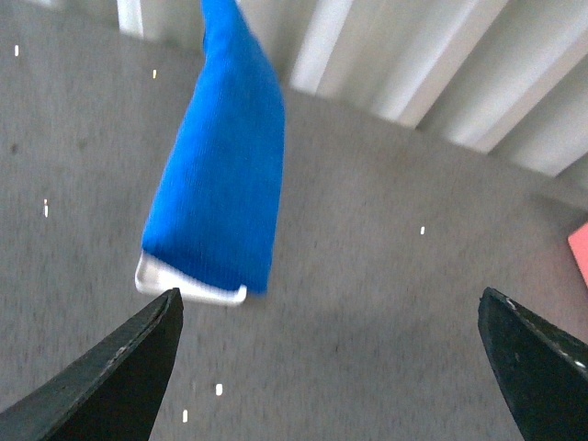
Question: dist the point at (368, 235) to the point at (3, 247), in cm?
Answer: roughly 38.9 centimetres

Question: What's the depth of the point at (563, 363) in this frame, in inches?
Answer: Around 2.8 inches.

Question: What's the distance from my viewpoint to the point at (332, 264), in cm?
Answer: I'd estimate 42.8 centimetres.

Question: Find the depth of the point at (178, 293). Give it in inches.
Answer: Around 3.8 inches.

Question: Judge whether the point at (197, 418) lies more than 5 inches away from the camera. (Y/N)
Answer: Y.

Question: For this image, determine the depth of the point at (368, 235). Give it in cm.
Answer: I'd say 47.3 centimetres.

